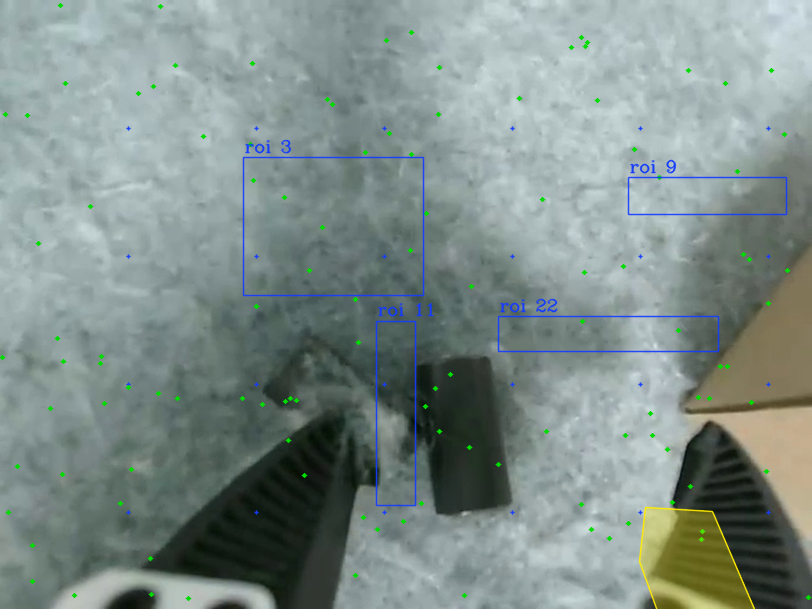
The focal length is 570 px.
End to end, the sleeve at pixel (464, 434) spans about 3.2 cm.
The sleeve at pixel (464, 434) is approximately 1.7 cm in width.
